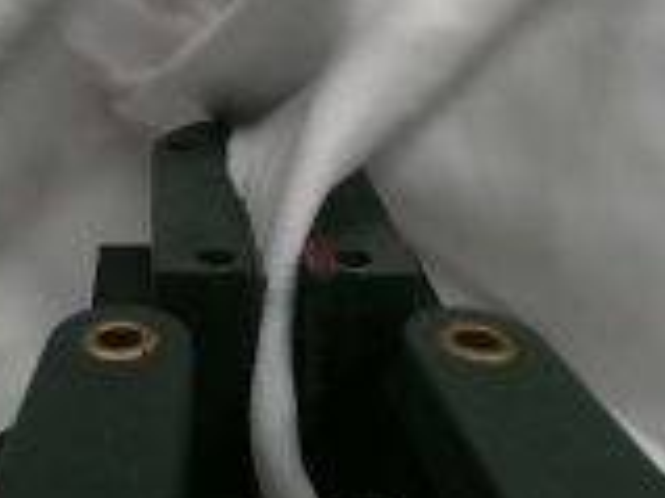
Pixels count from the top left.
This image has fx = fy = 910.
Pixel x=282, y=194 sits 3.6 inches from the camera.
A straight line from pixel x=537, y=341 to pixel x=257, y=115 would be 2.3 inches long.
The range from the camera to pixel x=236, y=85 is 4.8 inches.
